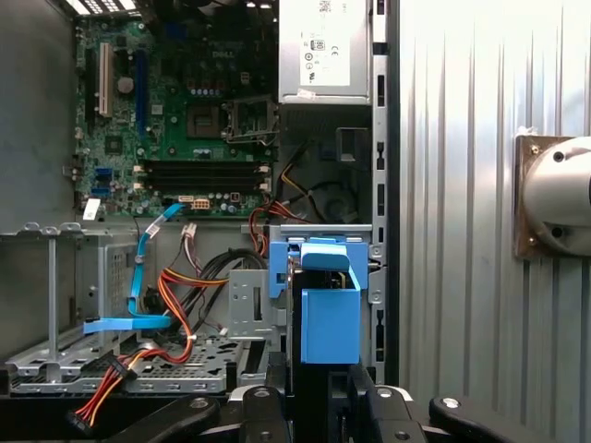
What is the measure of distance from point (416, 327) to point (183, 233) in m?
0.32

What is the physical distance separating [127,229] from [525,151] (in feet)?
1.71

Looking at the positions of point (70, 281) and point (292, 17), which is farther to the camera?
point (70, 281)

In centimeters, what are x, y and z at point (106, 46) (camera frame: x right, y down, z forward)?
(-22.7, -21.6, 43.4)

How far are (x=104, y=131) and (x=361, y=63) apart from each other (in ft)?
1.06

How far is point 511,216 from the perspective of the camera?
48.1 cm

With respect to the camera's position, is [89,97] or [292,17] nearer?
[292,17]

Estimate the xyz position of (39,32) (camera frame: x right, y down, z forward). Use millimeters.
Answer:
(-274, -207, 386)

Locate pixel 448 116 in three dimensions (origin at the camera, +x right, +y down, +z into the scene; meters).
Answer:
(0.202, -0.145, 0.479)

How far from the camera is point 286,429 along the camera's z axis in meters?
0.09

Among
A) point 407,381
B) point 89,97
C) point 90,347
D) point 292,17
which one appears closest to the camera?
point 292,17

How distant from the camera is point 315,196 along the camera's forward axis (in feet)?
1.53

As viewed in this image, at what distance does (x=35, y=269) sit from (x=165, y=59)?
0.29 meters

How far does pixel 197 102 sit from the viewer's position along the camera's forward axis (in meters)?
0.45

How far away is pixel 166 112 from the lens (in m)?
0.45

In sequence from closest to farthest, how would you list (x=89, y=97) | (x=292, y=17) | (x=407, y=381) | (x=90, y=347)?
(x=292, y=17), (x=90, y=347), (x=89, y=97), (x=407, y=381)

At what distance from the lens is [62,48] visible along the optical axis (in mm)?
424

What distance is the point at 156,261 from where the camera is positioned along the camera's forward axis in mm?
456

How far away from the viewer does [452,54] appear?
479 millimetres

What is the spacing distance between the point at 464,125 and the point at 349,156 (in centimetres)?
25.0

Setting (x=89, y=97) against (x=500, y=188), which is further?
(x=500, y=188)

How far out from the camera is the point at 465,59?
48.0 centimetres

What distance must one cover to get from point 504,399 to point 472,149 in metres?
0.34
